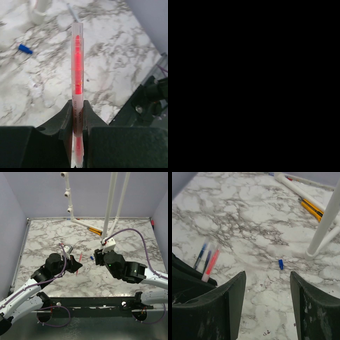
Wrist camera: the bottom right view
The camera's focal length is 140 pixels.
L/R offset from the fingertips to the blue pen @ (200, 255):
25.0 cm left
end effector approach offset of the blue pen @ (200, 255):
23.6 cm
